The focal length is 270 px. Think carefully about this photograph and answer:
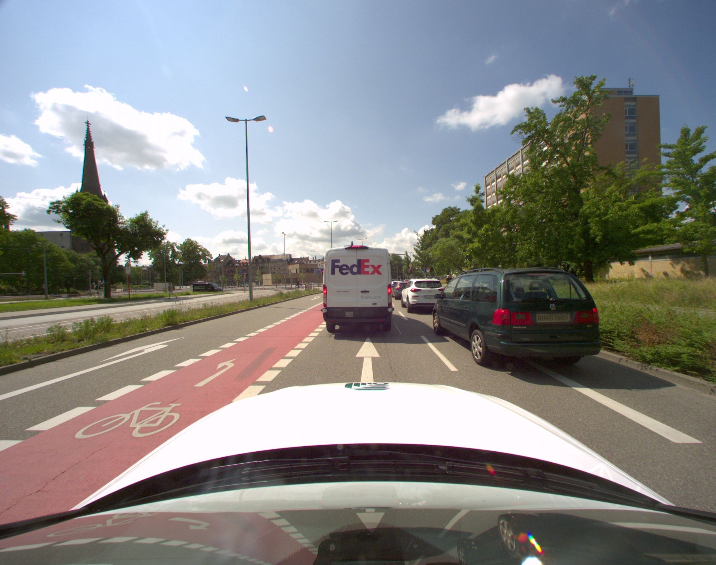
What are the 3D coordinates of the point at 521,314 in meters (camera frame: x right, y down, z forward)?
(2.64, 0.56, 4.46)

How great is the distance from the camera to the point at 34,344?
20.0 ft

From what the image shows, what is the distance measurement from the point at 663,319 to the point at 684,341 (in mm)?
465

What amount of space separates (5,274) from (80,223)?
8792 centimetres

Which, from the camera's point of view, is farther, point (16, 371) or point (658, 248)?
point (658, 248)

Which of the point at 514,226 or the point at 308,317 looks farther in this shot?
the point at 514,226

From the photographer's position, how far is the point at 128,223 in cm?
2952

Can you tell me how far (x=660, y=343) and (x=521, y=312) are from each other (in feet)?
7.26

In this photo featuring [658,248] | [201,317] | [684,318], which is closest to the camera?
[684,318]

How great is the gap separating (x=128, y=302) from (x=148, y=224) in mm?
10570

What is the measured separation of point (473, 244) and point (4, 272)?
124 m

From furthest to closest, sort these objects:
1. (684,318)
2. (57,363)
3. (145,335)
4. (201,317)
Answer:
(201,317)
(145,335)
(57,363)
(684,318)

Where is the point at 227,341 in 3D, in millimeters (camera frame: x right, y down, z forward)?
(-3564, 1575, 7028)

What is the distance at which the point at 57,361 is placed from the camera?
528 centimetres

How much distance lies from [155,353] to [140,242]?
3150cm

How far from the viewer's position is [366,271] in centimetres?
744

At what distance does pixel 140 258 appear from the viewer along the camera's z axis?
31.0 meters

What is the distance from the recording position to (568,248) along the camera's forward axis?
19241 millimetres

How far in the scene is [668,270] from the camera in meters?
22.5

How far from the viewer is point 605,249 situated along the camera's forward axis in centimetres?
1871

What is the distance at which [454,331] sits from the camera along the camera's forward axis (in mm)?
6220

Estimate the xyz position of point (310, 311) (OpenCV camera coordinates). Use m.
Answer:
(-2.67, 1.57, 13.70)

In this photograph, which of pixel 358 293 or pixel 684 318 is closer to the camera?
pixel 684 318
